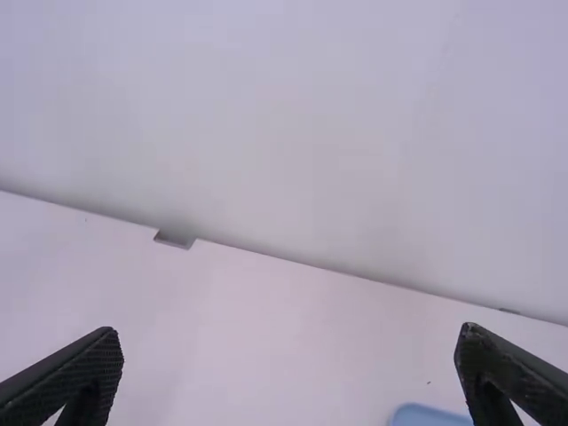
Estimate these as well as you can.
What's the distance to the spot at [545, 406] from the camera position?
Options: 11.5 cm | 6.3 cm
6.3 cm
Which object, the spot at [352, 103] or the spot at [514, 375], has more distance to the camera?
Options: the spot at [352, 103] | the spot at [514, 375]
the spot at [352, 103]
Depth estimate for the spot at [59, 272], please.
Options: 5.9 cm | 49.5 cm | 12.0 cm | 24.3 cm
49.5 cm
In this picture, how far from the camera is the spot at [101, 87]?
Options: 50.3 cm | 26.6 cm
50.3 cm
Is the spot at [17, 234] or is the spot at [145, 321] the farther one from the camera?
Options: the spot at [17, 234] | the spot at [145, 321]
the spot at [17, 234]
